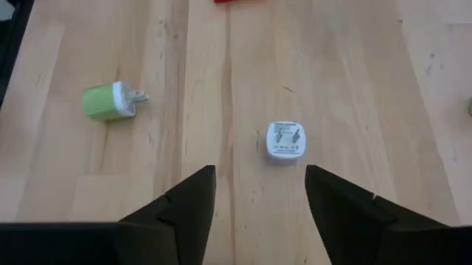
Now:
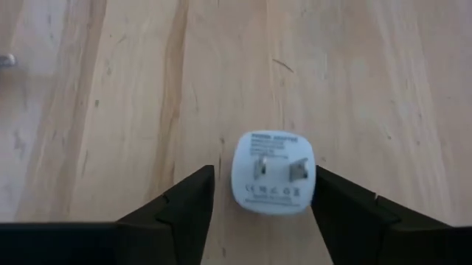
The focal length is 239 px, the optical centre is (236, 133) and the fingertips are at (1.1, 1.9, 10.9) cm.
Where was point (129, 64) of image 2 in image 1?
[202, 95]
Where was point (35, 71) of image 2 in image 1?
[154, 102]
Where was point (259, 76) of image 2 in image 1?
[274, 96]
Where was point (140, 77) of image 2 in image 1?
[209, 102]
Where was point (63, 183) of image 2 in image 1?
[175, 159]
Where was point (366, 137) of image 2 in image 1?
[336, 125]
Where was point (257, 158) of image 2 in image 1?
[277, 133]
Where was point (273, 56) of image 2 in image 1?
[282, 84]
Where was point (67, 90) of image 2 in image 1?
[171, 111]
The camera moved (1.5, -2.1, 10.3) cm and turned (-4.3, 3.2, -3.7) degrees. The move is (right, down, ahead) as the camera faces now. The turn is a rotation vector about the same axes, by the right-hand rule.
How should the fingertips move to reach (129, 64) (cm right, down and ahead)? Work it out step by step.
In image 1: (202, 95)
Lens distortion: small
Corrected for the turn = (202, 95) rotated by (4.3, -3.2, 3.7) degrees = (191, 73)
Shift in x = 191 - 129 = 62 px
Pixels from centre = 191 - 236 = -45 px
Depth = (focal length * move right - pixels from centre * move ahead) / shift = (239 * 1.5 - (-45) * 10.3) / 62 = (358.5 - (-463.5)) / 62 = 822 / 62 = 13.3 cm
Right of the camera = (x - centre x) * depth / focal length = (129 - 236) * 13.3 / 239 = -6.0 cm
Down from the camera = (y - centre y) * depth / focal length = (64 - 133) * 13.3 / 239 = -3.8 cm
Offset = (right, down, depth) - fingertips = (-6.0, -3.8, 13.3) - (1.1, 1.9, 10.9) = (-7.1, -5.7, 2.4) cm
Between the fingers? no
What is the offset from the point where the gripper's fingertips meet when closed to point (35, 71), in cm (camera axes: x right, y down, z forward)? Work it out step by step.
In image 1: (154, 102)
Lens distortion: small
Corrected for the turn = (154, 102) rotated by (4.3, -3.2, 3.7) degrees = (140, 77)
Shift in x = 140 - 35 = 105 px
Pixels from centre = 140 - 236 = -96 px
Depth = (focal length * move right - pixels from centre * move ahead) / shift = (239 * 1.5 - (-96) * 10.3) / 105 = (358.5 - (-988.8)) / 105 = 1347.3 / 105 = 12.8 cm
Right of the camera ≈ -11.0 cm
Down from the camera ≈ -3.4 cm
Offset = (right, down, depth) - fingertips = (-11.0, -3.4, 12.8) - (1.1, 1.9, 10.9) = (-12.1, -5.3, 1.9) cm
Between the fingers? no
